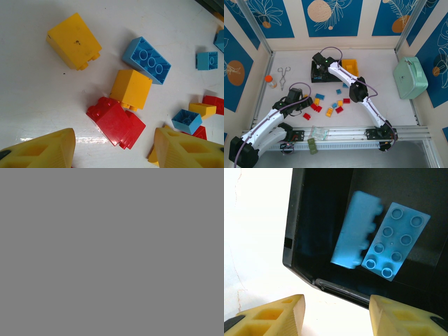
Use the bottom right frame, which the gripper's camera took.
### How far away does the spot at 388,297 sit from the point where this was shot?
approximately 11.4 cm

### Of the spot at 424,295 and the container @ 295,220, which one is farther from the camera?
the spot at 424,295

### How far is the spot at 316,309 from me, looking through this camera?
approximately 19.2 cm

### Which one is more in the foreground, the spot at 254,207 or the spot at 427,299?
the spot at 427,299

### Which of these is closer to the viewer: the spot at 285,285 or the spot at 387,173?
the spot at 387,173

